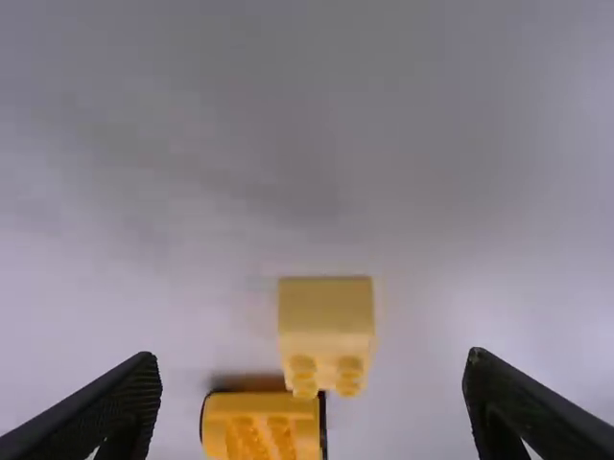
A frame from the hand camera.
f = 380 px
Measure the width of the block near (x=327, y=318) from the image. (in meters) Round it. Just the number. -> 0.03
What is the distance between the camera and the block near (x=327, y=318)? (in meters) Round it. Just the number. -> 0.12
